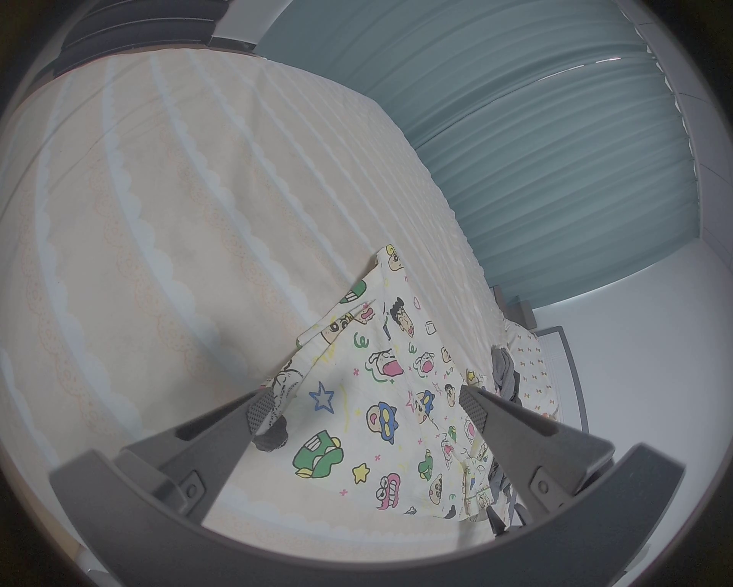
[request] What is the depth value of point (x=212, y=208)?
[a] 0.137 m [b] 0.347 m [c] 0.218 m [d] 0.552 m
[reply] a
[request] Which has more distance from the camera: point (x=297, y=281) or point (x=449, y=458)?
[a] point (x=297, y=281) [b] point (x=449, y=458)
[reply] b
[request] How far do you reckon point (x=393, y=257) is from point (x=291, y=353)?
[a] 0.442 m [b] 2.065 m [c] 0.955 m [d] 0.205 m
[reply] d
[request] Can you tell how far point (x=291, y=353) is from the camera?
[a] 0.082 m [b] 0.158 m
[reply] b
[request] What distance separates point (x=298, y=158) from the camera?
[a] 0.240 m [b] 0.138 m
[reply] a
[request] Is the distance from the camera to point (x=368, y=386) smaller than the distance from the camera to point (x=393, y=257)?
[a] Yes [b] No
[reply] a
